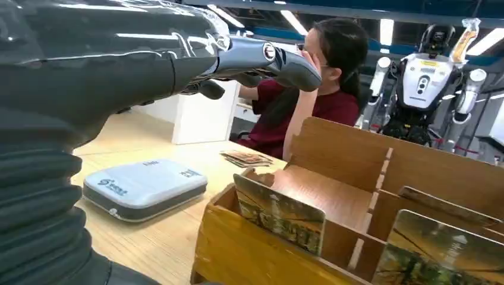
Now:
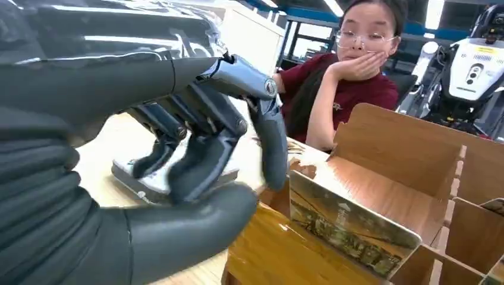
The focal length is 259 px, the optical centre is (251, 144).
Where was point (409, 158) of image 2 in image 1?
[350, 162]
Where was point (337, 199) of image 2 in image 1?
[268, 192]
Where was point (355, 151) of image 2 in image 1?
[307, 159]
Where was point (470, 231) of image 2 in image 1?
[392, 216]
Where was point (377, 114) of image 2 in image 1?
[322, 125]
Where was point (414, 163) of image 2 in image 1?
[355, 165]
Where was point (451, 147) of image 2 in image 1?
[383, 150]
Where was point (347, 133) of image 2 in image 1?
[299, 144]
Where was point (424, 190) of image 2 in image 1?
[365, 188]
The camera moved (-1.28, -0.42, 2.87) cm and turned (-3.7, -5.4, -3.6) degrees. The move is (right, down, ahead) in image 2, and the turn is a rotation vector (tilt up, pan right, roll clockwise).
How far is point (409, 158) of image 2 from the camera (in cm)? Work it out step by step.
Same point in image 1: (350, 162)
Lens distortion: small
With the camera's turn undone = (350, 162) rotated by (3.7, 5.4, 3.6) degrees = (378, 153)
Parallax in x = 378 - 409 = -31 px
Pixels from centre = 378 - 251 = 127 px
Depth = (focal length * move right - pixels from centre * move ahead) / parallax = (259 * (-1.28) - 127 * 2.87) / (-31) = (-331.52 - 364.49) / (-31) = -696.01 / (-31) = 22.5 cm
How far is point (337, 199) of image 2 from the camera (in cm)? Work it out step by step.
Same point in image 1: (268, 192)
Lens distortion: small
With the camera's turn undone = (268, 192) rotated by (3.7, 5.4, 3.6) degrees = (290, 177)
Parallax in x = 290 - 337 = -47 px
Pixels from centre = 290 - 251 = 39 px
Depth = (focal length * move right - pixels from centre * move ahead) / parallax = (259 * (-1.28) - 39 * 2.87) / (-47) = (-331.52 - 111.93) / (-47) = -443.45 / (-47) = 9.4 cm
